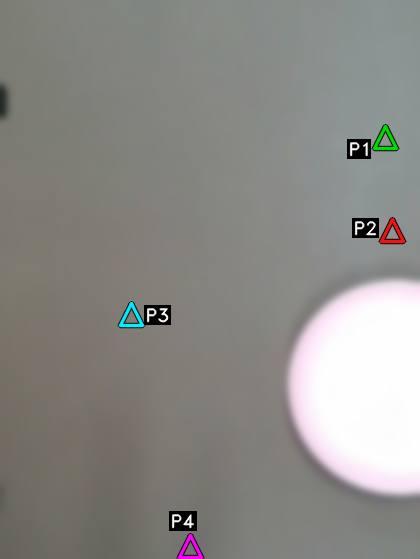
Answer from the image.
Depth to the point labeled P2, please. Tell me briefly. Around 0.612 m.
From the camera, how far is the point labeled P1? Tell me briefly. Somewhere near 0.626 m.
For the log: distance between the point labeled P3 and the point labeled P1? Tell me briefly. Estimated: 0.310 m.
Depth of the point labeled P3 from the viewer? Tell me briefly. Its depth is about 0.642 m.
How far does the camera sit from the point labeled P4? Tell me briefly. Around 0.601 m.
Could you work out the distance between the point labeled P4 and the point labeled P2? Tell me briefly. I'd say 0.374 m.
